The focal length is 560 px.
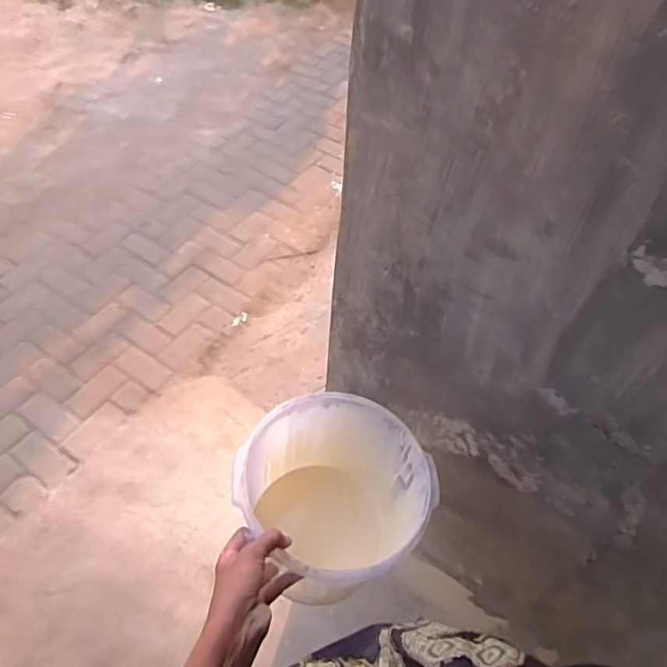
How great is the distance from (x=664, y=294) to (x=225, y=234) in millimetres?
2130

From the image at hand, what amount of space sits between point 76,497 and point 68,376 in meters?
0.49

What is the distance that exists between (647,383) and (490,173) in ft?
0.90

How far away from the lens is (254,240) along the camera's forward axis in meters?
2.44

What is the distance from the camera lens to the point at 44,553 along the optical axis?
1.57 meters

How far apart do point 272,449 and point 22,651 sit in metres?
1.14

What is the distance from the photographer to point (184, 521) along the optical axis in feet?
5.24

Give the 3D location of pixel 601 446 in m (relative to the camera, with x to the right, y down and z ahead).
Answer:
(0.322, 0.136, 0.677)

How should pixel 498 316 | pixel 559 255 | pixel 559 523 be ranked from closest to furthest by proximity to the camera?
pixel 559 255
pixel 498 316
pixel 559 523

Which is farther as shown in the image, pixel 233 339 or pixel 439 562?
pixel 233 339

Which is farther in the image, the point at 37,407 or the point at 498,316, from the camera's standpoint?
the point at 37,407

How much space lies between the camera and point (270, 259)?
96.20 inches

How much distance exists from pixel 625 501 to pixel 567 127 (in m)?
0.50

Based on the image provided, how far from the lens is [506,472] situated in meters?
0.83

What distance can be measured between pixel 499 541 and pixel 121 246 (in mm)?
1995

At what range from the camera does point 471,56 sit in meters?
0.45

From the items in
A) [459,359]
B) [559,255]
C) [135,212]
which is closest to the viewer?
[559,255]

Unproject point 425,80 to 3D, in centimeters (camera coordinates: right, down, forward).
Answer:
(8.0, -21.8, 48.7)

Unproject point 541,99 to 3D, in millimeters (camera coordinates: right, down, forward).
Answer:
(163, -184, 442)

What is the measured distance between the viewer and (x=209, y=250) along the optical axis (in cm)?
242.3

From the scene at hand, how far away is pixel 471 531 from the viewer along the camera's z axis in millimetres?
1006

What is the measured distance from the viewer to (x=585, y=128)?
43.8 cm

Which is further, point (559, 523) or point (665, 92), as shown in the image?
point (559, 523)
